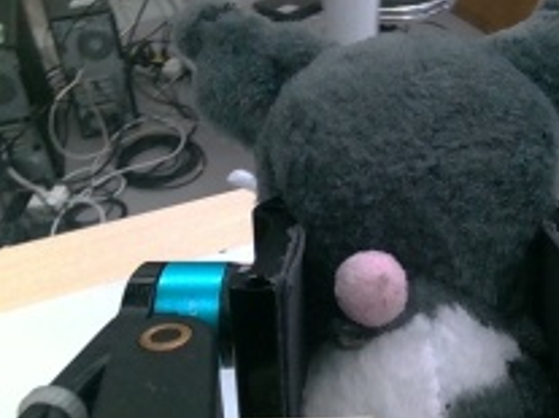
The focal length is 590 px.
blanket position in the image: Not in the image.
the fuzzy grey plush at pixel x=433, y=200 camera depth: 3.2in.
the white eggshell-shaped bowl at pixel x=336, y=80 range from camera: Not visible.
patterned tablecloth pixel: Not in view.
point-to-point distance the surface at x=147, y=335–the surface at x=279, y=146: 1.4in.
